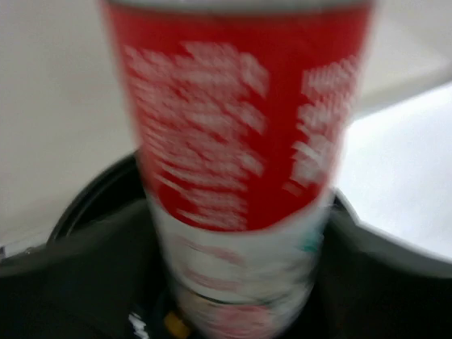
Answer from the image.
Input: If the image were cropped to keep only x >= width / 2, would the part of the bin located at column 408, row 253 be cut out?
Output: no
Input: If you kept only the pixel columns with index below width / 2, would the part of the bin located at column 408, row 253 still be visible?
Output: no
